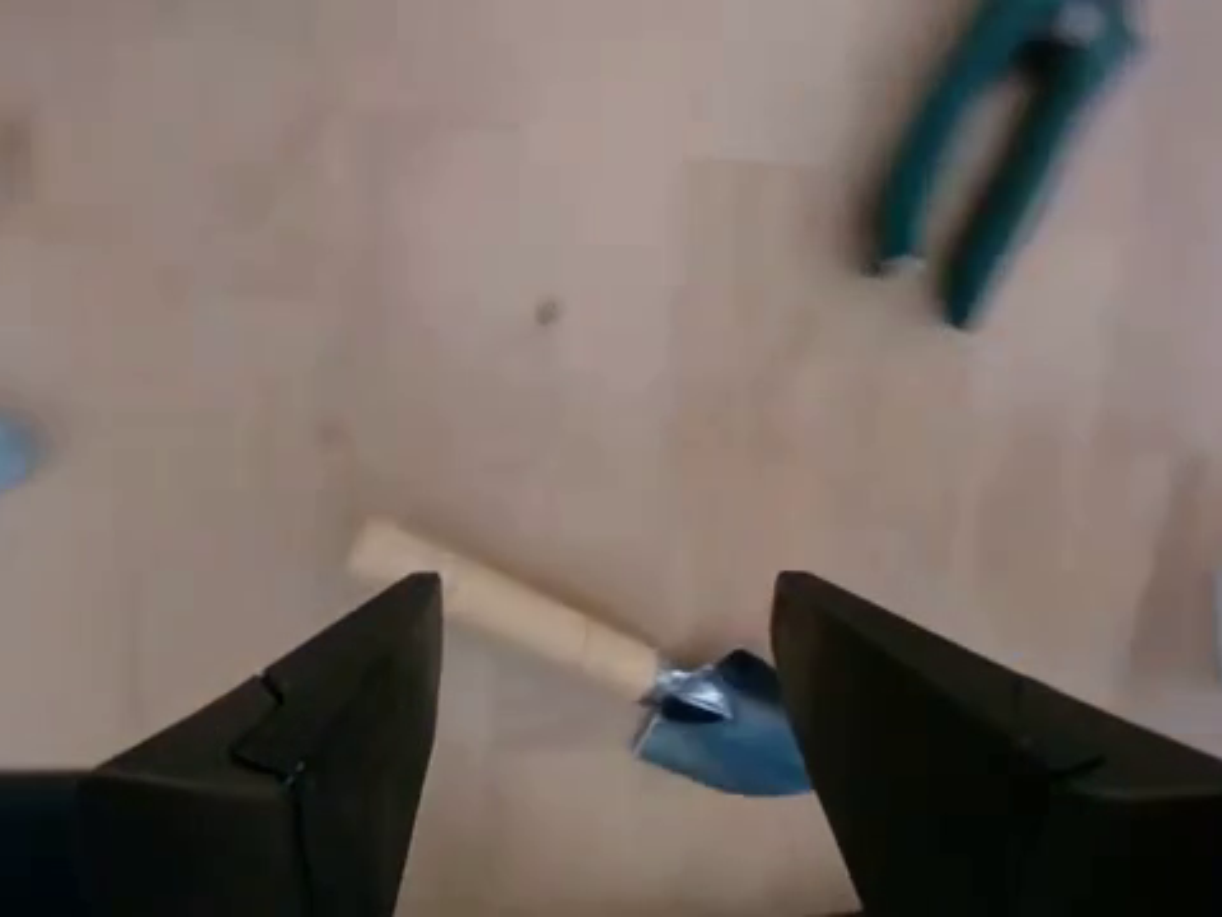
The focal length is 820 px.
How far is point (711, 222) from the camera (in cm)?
22.6
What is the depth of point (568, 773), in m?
0.249
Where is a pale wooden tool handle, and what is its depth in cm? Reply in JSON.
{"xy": [500, 607], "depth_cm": 23.3}
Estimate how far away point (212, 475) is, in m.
0.214
